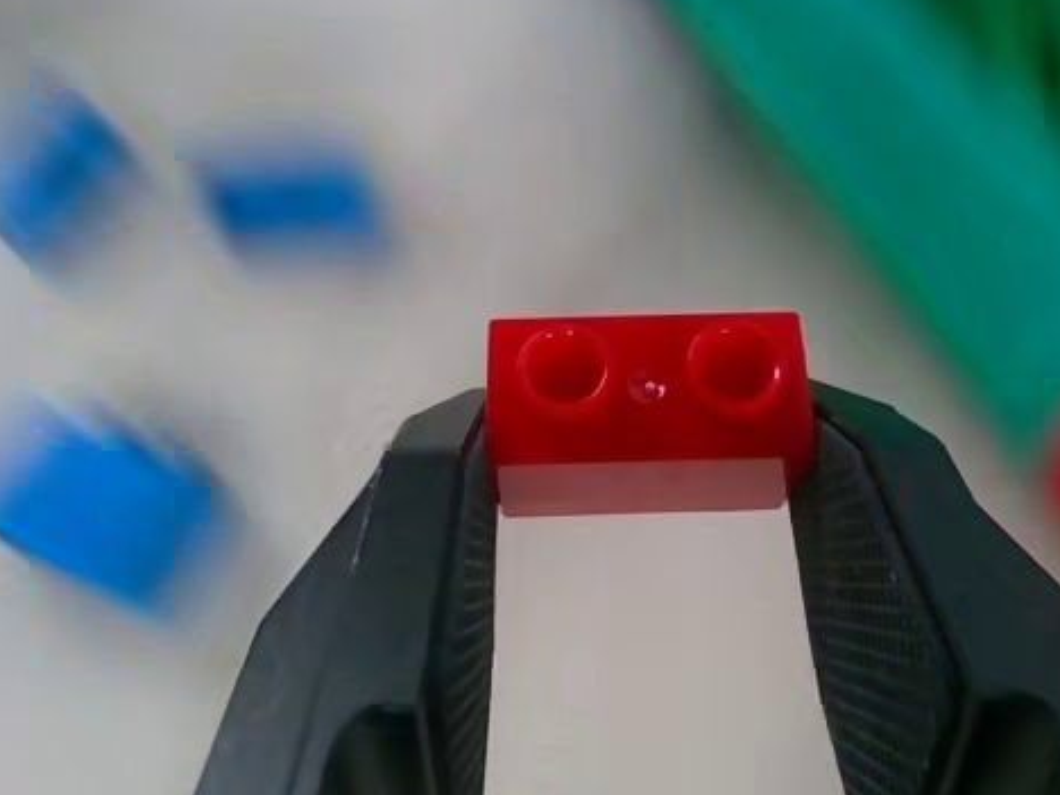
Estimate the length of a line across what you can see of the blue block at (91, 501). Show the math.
Physical size: about 2.3 cm
Endpoints: (59, 568), (126, 430)
Size in pixels = sqrt((126 - 59)^2 + (568 - 430)^2) = 153 px
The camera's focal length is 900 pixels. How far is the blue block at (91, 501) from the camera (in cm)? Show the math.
Distance from the camera = focal length * physical size / size in pixels = 900 * 2.3 / 153 = 13.5 cm
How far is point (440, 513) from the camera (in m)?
0.07
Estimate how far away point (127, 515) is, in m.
0.14
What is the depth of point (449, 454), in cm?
7.8
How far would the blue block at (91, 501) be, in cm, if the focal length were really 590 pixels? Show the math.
Distance from the camera = focal length * physical size / size in pixels = 590 * 2.3 / 153 = 8.9 cm
